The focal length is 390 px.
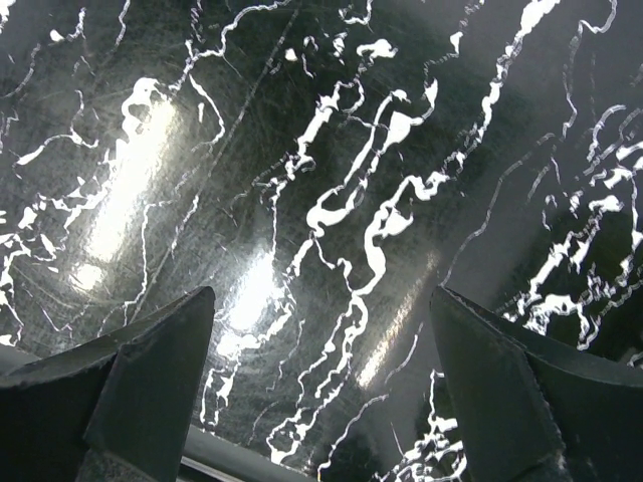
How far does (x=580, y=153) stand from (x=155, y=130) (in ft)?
0.911

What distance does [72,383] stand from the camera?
6.7 centimetres

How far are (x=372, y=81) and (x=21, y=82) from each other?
210 mm

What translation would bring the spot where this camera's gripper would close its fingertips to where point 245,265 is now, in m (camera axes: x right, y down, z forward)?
(-0.052, -0.006, 0.114)

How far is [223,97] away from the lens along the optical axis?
0.789 ft

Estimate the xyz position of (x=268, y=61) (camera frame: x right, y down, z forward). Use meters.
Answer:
(-0.035, -0.112, 0.238)

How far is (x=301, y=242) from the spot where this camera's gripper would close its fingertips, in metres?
0.116

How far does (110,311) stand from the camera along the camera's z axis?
0.864ft

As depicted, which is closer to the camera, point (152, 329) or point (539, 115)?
point (152, 329)

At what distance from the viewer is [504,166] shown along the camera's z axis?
0.261 metres

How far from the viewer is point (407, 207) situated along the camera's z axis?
0.860ft

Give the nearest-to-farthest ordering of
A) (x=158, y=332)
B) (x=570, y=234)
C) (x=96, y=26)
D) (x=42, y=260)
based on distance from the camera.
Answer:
(x=158, y=332) < (x=96, y=26) < (x=42, y=260) < (x=570, y=234)

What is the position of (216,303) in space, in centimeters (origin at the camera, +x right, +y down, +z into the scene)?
(-7.4, 4.0, 26.7)

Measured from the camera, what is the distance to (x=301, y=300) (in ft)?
0.888

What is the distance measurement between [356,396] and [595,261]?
0.650ft

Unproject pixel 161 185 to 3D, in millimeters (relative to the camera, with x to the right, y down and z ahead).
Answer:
(-104, -38, 248)

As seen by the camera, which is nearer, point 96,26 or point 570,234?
point 96,26

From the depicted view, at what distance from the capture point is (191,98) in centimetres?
23.9

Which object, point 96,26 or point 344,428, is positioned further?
point 344,428

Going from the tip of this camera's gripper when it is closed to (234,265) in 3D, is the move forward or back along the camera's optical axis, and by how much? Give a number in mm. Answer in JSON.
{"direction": "forward", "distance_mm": 113}

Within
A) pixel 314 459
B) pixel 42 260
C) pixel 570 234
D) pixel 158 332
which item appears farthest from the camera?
pixel 314 459

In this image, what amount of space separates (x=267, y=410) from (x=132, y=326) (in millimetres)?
207

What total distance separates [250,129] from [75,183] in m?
0.115

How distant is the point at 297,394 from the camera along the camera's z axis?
28.5cm

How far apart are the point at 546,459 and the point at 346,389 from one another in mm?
225

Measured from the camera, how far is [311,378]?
0.283m

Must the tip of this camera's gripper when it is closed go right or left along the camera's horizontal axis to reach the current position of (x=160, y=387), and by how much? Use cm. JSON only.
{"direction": "left", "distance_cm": 4.1}
